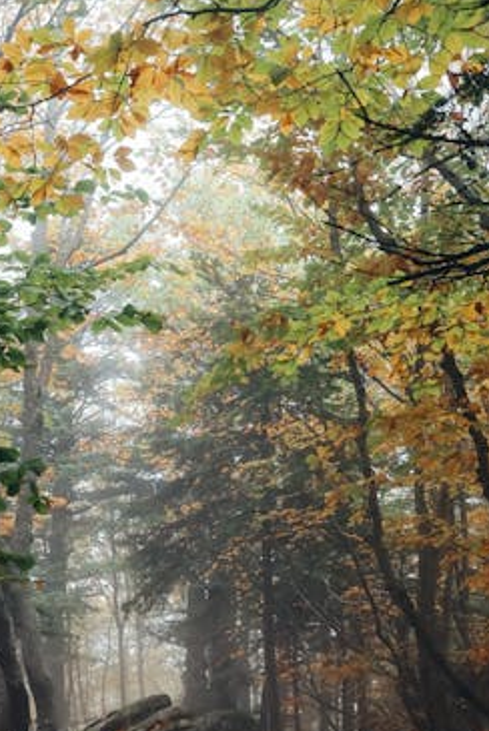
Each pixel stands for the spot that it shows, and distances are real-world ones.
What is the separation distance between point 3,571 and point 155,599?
40.8 feet

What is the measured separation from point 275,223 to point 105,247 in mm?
10526

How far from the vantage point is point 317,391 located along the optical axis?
41.2 ft

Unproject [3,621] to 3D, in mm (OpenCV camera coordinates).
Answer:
(-3245, 3458, 9055)

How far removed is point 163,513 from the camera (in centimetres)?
1649

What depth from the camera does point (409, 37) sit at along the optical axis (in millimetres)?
6369

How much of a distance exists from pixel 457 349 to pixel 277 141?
4773 mm

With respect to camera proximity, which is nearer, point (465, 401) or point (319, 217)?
point (465, 401)

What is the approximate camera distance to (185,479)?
1504 centimetres

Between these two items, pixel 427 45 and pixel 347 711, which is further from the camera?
pixel 347 711

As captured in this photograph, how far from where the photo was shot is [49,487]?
18.5m

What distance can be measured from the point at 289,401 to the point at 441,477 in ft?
16.8

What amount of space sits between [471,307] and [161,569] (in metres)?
12.6

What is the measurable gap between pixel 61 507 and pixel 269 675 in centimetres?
846

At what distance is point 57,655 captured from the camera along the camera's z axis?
829 inches

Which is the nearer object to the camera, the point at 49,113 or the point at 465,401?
the point at 465,401

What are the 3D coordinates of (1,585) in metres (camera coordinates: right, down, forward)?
(-3.32, 3.02, 9.26)

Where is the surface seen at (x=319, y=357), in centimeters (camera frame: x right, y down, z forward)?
(122, -7, 1168)

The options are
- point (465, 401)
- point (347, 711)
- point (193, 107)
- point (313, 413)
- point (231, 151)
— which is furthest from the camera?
point (347, 711)

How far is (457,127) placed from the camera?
3.19 meters

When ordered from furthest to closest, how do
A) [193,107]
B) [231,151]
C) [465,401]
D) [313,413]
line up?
[313,413]
[231,151]
[465,401]
[193,107]

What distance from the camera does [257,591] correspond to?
595 inches

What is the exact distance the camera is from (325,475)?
12326mm
